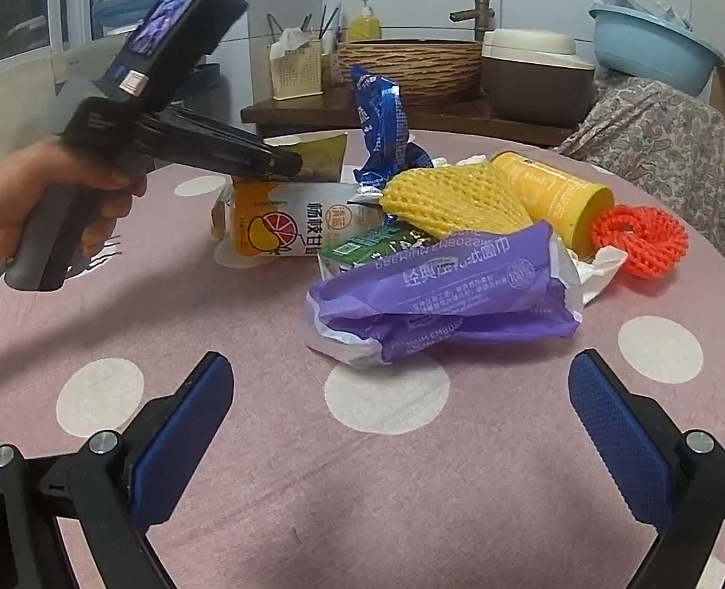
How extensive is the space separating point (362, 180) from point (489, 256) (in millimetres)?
143

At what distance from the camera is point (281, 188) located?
313mm

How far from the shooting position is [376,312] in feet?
0.655

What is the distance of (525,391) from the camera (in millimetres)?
223

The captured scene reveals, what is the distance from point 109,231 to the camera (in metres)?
0.218

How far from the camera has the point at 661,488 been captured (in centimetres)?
5.8

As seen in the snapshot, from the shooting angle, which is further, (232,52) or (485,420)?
(232,52)

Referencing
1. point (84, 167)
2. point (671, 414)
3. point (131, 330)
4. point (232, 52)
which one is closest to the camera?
point (84, 167)

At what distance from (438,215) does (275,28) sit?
1.008 metres

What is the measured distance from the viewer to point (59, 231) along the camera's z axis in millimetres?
190

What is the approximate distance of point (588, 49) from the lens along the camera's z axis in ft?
2.981

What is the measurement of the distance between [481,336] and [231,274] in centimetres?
21.4

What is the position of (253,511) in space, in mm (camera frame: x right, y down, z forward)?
(-53, 105, 175)

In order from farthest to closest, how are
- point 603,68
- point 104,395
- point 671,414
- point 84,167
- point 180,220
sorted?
point 603,68
point 180,220
point 104,395
point 671,414
point 84,167

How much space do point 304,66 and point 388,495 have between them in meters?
1.068

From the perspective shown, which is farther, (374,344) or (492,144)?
(492,144)

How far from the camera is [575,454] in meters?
0.185

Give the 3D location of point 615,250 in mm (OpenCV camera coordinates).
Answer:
(179, -26, 256)

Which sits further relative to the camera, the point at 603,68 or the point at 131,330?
the point at 603,68

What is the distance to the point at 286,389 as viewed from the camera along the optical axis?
238 millimetres

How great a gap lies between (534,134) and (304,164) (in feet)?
1.925

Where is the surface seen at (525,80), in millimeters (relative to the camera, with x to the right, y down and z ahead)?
(299, -392, 656)

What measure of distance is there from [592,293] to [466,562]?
21.2 centimetres
